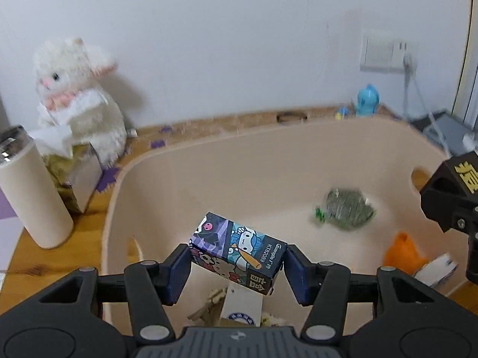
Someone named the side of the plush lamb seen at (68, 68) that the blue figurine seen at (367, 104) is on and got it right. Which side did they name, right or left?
right

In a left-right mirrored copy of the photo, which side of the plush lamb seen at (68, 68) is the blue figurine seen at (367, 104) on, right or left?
left

